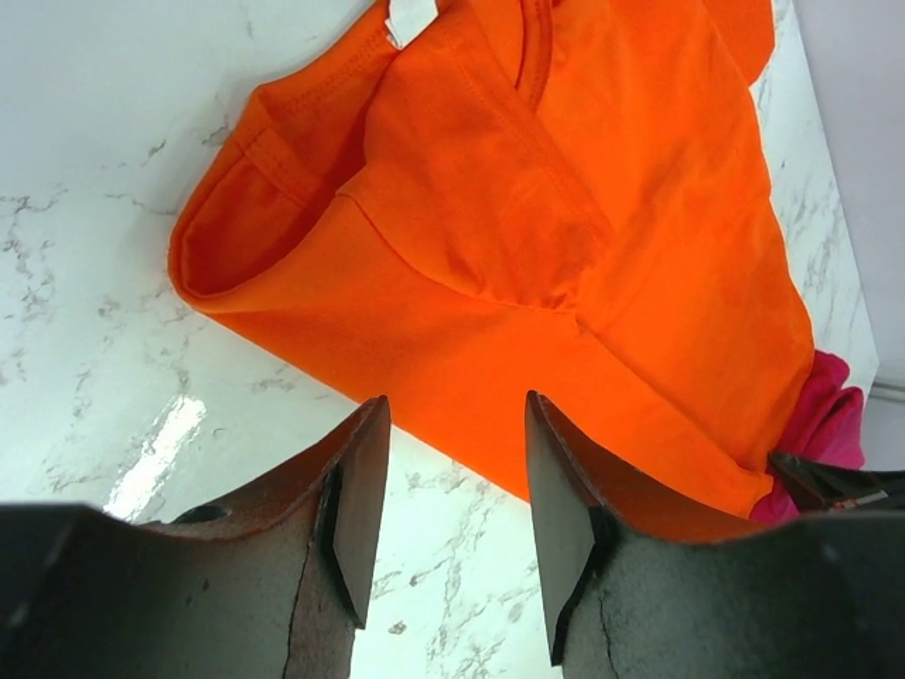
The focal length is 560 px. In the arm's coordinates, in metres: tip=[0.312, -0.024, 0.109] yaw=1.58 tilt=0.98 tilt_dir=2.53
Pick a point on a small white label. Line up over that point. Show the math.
Small white label: pixel (400, 27)
Going straight down, the gripper lands at: (301, 364)
Gap right in the image ≈ 0.048 m
Gap up in the image ≈ 0.138 m
Image right, in the arm's axes = (cos(yaw), sin(yaw)) = (cos(1.58), sin(1.58)) = (-0.009, 1.000)
Image up, in the arm's axes = (-sin(yaw), cos(yaw)) = (-1.000, -0.009)
Move = gap right × image right + gap up × image up = 0.048 × (-0.009, 1.000) + 0.138 × (-1.000, -0.009) = (-0.138, 0.047) m
Goal = tip + move = (0.312, -0.024) + (-0.138, 0.047) = (0.174, 0.023) m
Distance to move = √((-0.138)² + 0.047²) = 0.146 m
Lined up before the move (within 0.02 m)? 0.146 ≥ 0.02, so no
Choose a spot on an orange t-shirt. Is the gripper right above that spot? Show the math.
Orange t-shirt: pixel (501, 208)
Going straight down, the gripper lands at: (301, 364)
Gap right in the image ≈ 0.106 m
Gap up in the image ≈ 0.066 m
Image right, in the arm's axes = (cos(yaw), sin(yaw)) = (cos(1.58), sin(1.58)) = (-0.009, 1.000)
Image up, in the arm's axes = (-sin(yaw), cos(yaw)) = (-1.000, -0.009)
Move = gap right × image right + gap up × image up = 0.106 × (-0.009, 1.000) + 0.066 × (-1.000, -0.009) = (-0.067, 0.105) m
Goal = tip + move = (0.312, -0.024) + (-0.067, 0.105) = (0.245, 0.081) m
Distance to move = √((-0.067)² + 0.105²) = 0.125 m
Lined up (within 0.02 m)? 0.125 ≥ 0.02, so no
